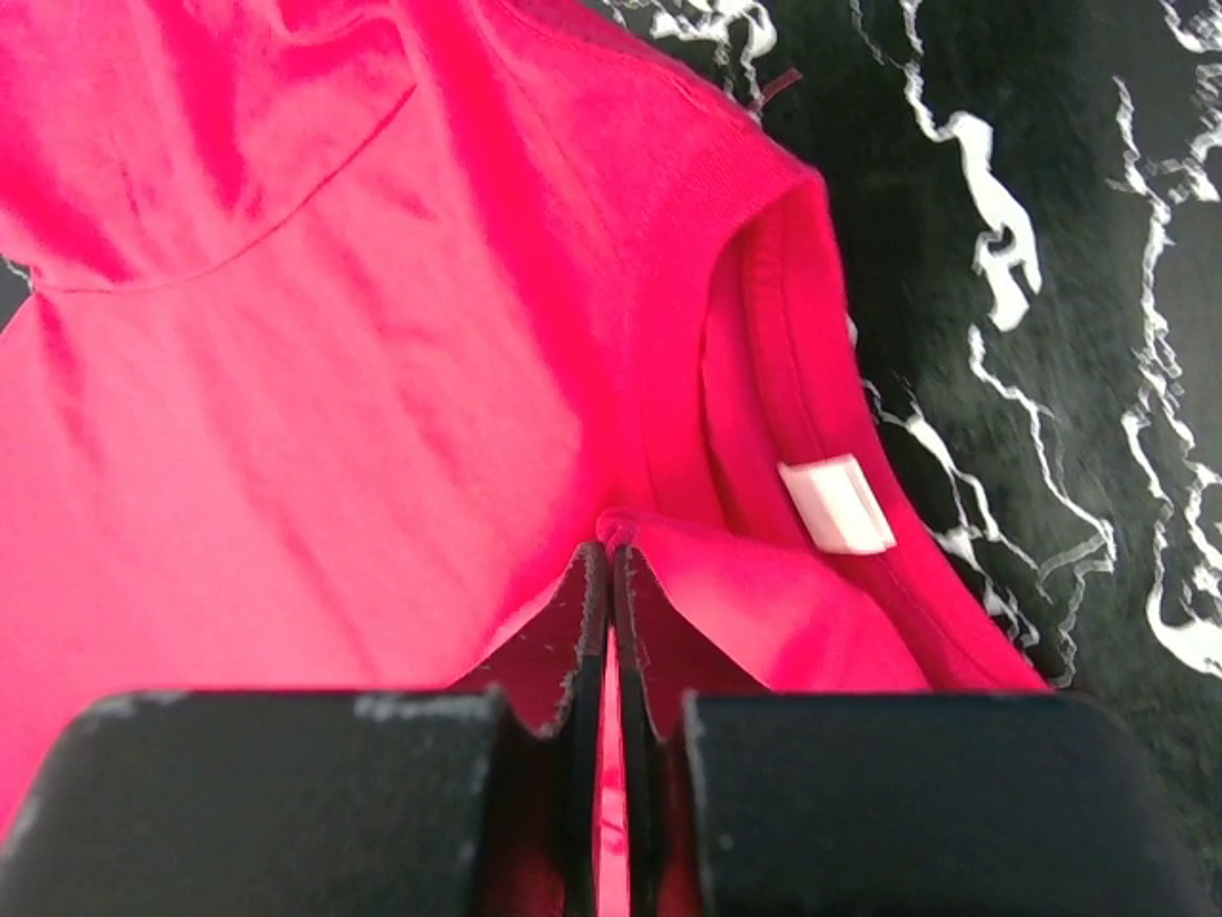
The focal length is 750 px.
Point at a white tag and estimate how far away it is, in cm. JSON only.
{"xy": [829, 491], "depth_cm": 19.5}
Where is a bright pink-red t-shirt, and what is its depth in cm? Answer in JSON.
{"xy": [426, 295], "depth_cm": 23.0}
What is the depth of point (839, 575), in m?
0.208
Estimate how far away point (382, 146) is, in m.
0.219
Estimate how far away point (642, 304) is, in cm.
20.5
